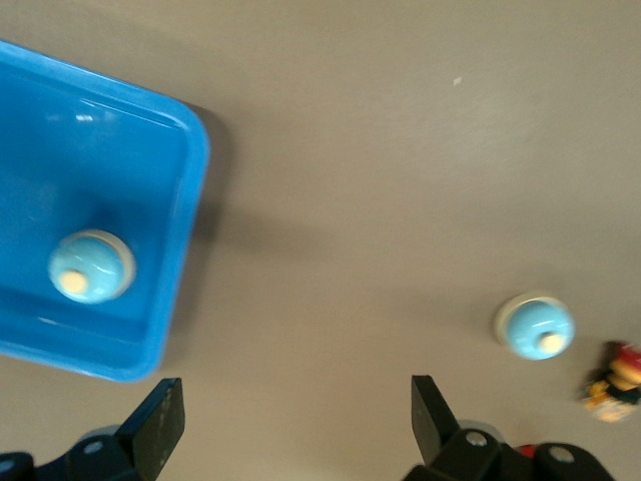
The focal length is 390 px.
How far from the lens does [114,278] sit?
0.328m

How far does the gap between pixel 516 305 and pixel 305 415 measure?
246 millimetres

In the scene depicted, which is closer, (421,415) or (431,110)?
(421,415)

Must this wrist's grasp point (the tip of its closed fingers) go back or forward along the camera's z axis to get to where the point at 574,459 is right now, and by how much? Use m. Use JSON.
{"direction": "back", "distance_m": 0.071}

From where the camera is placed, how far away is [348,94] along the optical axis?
318 millimetres

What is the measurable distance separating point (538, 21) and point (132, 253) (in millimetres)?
394

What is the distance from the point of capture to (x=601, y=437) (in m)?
0.438

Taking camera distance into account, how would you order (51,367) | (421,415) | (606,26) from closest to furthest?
(421,415), (606,26), (51,367)

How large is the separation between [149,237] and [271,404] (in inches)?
8.41

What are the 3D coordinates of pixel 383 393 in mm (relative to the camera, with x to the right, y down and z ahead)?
(64, 161, 412)

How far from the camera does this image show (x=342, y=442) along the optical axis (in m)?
0.431

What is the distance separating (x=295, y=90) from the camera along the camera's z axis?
315 millimetres

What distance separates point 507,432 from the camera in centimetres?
43.3

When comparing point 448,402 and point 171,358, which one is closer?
point 171,358

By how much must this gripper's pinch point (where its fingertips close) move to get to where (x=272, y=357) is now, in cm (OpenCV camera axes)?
(-4.0, 5.7, 23.0)

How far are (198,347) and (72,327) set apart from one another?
0.121 m

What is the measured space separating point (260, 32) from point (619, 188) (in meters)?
0.342

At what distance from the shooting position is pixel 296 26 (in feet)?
0.987

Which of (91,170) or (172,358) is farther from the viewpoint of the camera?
(172,358)

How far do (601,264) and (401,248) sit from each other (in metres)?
0.198

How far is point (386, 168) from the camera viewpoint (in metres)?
0.338

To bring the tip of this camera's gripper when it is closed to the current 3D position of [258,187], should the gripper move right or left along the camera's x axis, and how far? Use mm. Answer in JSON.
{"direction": "left", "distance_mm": 45}

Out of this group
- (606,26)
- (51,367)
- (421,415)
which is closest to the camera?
(421,415)

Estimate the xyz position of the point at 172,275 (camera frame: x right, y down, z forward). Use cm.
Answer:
(-12.8, 2.8, 32.9)

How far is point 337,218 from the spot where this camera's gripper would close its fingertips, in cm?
20.5

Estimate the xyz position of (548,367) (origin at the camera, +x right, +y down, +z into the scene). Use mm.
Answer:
(239, 133, 407)

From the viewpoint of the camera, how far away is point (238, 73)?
310mm
